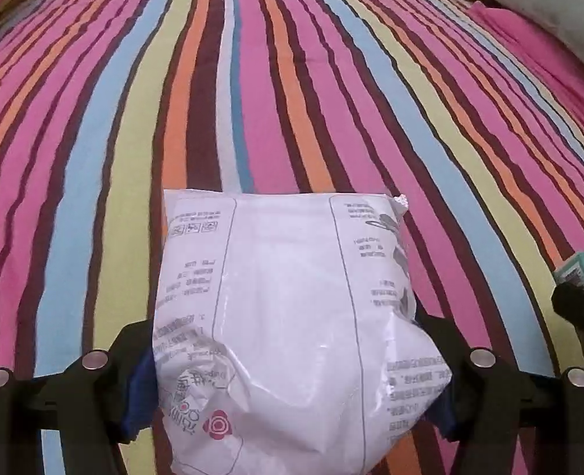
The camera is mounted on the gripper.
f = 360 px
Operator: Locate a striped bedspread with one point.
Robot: (229, 70)
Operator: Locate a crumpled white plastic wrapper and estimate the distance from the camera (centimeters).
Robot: (288, 338), 7 cm
